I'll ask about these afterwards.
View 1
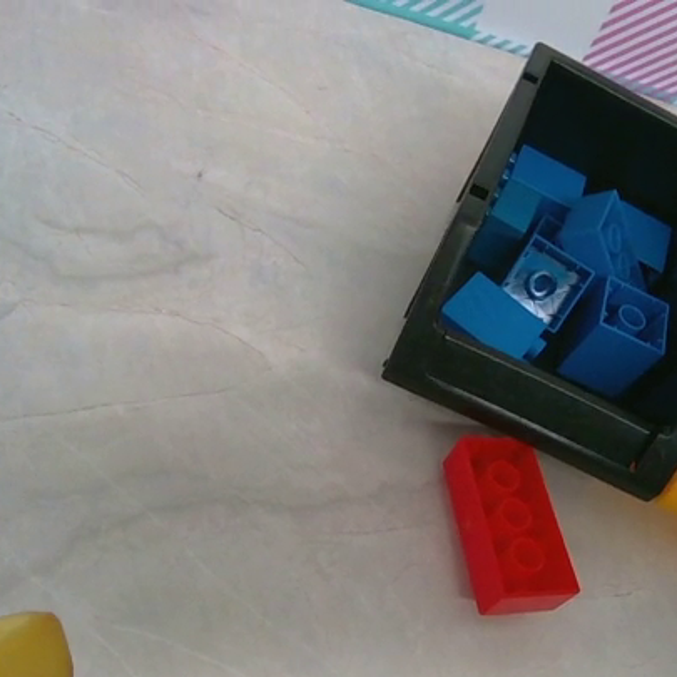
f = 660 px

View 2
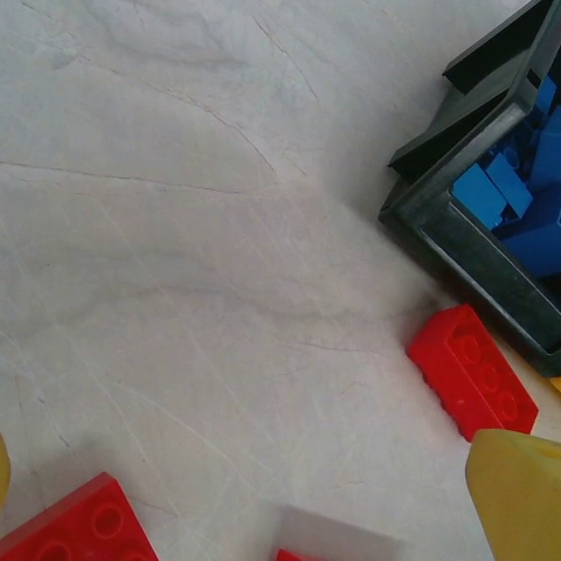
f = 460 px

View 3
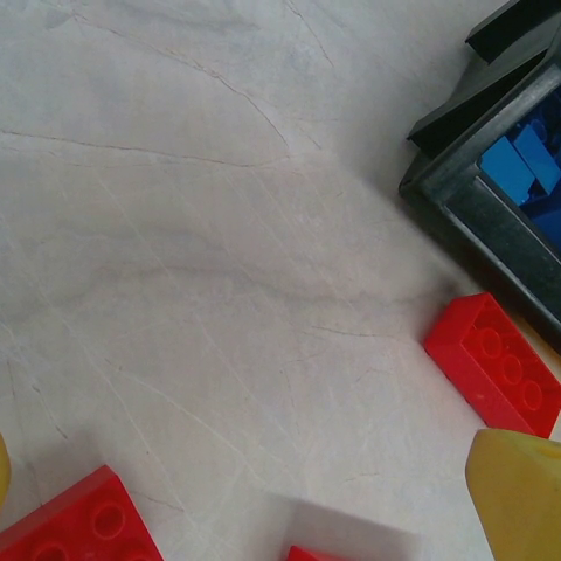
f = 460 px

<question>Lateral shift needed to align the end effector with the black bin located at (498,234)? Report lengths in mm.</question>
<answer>right: 107 mm</answer>
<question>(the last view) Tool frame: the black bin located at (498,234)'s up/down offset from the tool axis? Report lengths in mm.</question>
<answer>up: 9 mm</answer>
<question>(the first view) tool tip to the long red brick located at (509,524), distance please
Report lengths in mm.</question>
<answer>153 mm</answer>
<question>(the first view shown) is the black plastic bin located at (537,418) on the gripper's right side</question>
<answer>yes</answer>
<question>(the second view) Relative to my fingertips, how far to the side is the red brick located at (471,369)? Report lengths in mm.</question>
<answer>right: 107 mm</answer>
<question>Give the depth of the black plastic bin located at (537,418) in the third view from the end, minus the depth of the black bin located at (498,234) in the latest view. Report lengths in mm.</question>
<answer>69 mm</answer>
